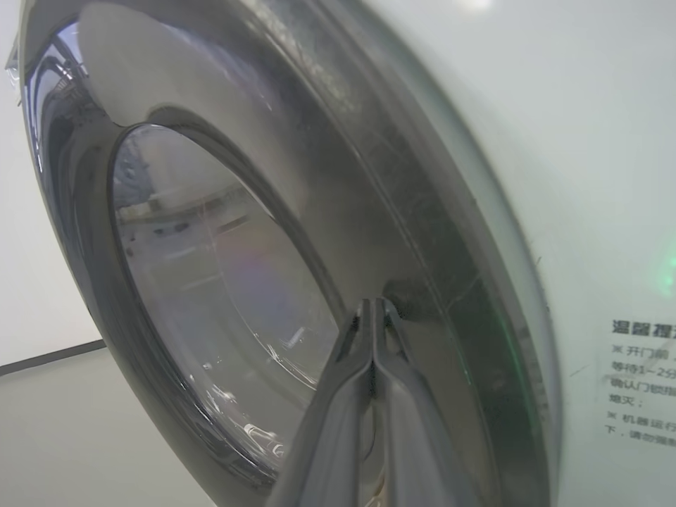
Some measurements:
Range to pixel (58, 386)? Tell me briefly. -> Approximately 118.1cm.
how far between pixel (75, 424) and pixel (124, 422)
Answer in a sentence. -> I get 18.0cm.
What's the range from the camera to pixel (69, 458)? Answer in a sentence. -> It's roughly 84.9cm from the lens.
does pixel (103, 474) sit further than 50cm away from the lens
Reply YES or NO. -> YES
